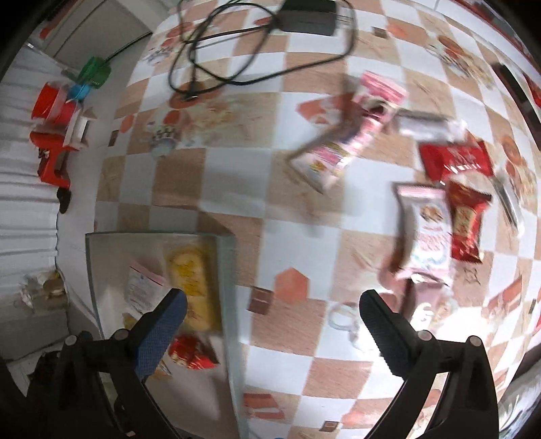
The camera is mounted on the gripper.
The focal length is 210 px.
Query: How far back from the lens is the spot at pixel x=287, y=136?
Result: Around 6.0 in.
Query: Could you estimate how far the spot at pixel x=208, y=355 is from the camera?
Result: 6.4 in.
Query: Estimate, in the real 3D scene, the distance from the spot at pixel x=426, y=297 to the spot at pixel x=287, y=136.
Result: About 6.7 in.
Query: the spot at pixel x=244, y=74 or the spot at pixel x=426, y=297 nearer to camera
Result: The spot at pixel x=426, y=297.
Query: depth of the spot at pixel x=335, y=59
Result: 5.5 in, roughly.
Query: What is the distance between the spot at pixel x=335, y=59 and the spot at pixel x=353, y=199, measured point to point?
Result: Around 5.3 in, point to point.
